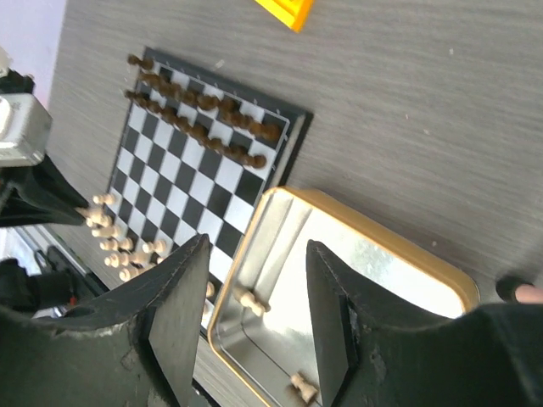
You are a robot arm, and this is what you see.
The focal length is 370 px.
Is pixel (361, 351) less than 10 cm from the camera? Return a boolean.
true
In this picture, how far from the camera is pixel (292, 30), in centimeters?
Depth: 37.6 cm.
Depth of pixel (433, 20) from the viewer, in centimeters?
It's about 29.8 cm away.
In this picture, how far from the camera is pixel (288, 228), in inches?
Looks like 14.9 in.
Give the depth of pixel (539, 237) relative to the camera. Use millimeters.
That's 259 mm.
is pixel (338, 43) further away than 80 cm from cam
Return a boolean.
false
